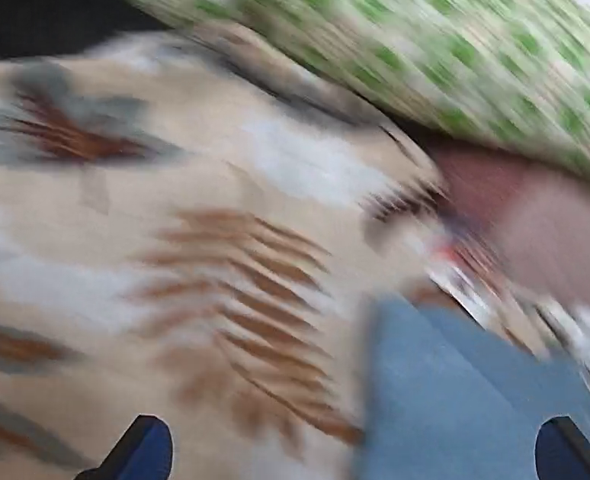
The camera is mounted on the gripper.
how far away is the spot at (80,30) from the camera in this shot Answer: Around 0.316 metres.
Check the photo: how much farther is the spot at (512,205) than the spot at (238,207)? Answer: Around 0.130 metres.
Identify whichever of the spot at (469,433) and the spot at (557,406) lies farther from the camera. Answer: The spot at (557,406).
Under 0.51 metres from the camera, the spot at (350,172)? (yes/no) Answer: Yes.
